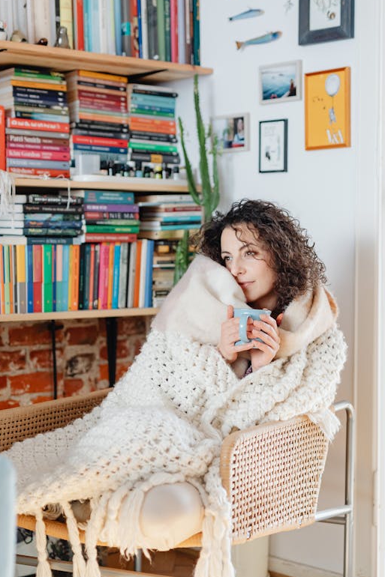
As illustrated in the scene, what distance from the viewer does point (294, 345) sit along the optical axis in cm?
226

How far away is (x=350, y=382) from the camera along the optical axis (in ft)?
9.05

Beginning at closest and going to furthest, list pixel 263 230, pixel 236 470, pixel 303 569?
pixel 236 470 < pixel 263 230 < pixel 303 569

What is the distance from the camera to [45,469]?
7.03ft

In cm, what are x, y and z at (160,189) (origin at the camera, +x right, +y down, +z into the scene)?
(-10, -33, 314)

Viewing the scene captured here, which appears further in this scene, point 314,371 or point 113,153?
point 113,153

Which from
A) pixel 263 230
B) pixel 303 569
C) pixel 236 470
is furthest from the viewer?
pixel 303 569

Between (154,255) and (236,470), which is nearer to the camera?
(236,470)

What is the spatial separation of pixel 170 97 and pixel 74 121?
0.41 metres

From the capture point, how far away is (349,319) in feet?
9.08

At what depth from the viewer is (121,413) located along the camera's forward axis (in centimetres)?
211

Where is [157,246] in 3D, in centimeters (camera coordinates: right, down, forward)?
(-11, -14, 313)

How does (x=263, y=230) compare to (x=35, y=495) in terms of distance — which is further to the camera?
(x=263, y=230)

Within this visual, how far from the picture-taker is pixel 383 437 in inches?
71.9

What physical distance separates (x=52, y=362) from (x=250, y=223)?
3.41 feet

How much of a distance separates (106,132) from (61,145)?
0.19 metres

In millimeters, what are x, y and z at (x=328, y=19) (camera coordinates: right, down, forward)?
(396, -784, 2749)

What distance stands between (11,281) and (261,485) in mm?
1077

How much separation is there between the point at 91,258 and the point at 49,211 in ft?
0.66

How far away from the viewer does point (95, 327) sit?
3.26 meters

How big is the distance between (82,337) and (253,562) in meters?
0.96

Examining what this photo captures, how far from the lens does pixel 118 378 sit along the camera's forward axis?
3.33 m

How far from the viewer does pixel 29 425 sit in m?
2.43
